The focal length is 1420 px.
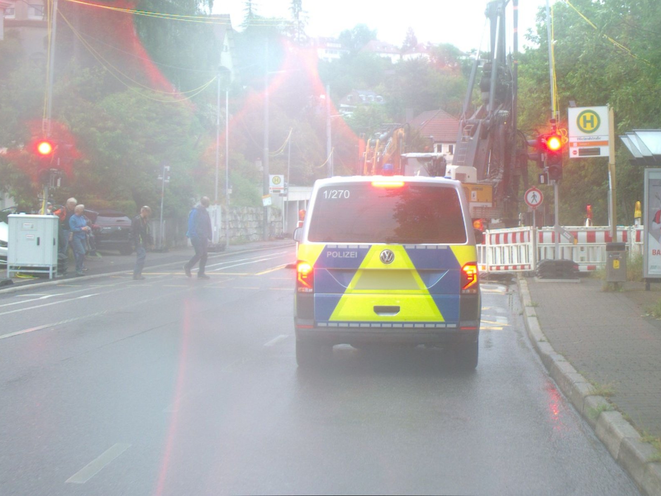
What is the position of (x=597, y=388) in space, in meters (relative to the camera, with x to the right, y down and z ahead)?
(2.08, 1.09, 11.03)

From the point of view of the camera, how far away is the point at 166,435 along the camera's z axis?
9733 mm

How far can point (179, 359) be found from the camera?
1486 cm

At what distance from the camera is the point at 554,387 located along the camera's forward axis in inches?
505

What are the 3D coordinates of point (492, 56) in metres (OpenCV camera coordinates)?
(7.36, -8.66, 64.25)

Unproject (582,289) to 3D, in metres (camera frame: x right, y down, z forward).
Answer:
(4.60, 0.74, 25.83)

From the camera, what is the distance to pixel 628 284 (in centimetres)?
2560

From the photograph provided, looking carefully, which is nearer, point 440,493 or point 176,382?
point 440,493

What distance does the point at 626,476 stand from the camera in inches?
332

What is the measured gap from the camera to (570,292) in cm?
2466

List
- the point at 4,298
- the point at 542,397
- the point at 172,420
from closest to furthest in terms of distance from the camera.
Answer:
the point at 172,420 → the point at 542,397 → the point at 4,298

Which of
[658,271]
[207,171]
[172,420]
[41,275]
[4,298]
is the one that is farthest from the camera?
[207,171]

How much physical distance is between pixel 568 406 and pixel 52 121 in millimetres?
26786

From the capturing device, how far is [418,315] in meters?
13.5

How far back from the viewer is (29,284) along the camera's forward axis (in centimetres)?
2685

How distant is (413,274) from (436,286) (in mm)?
2316

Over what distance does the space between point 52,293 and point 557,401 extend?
46.9 ft

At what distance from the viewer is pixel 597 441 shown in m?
9.74

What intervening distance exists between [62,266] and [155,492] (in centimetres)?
2286

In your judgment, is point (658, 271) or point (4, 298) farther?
point (658, 271)

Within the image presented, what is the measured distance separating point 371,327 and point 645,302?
32.2ft

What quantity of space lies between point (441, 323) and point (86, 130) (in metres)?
23.6

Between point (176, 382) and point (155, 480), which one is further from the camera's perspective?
point (176, 382)
